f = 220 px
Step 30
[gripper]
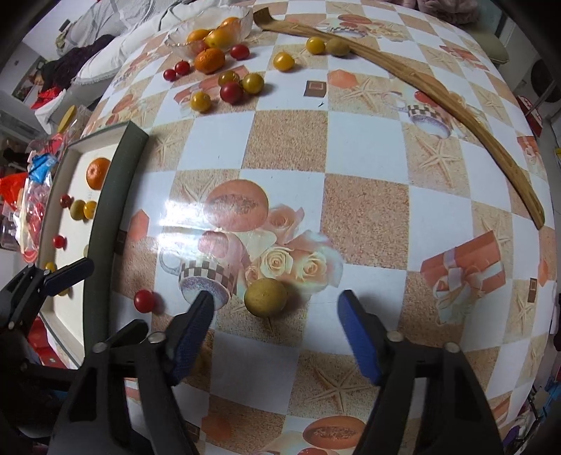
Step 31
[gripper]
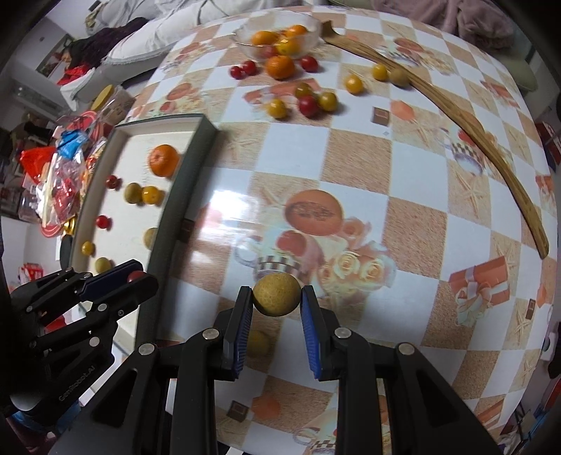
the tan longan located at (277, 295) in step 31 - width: 2.5 cm
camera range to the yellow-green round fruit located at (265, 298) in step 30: 12.5 cm
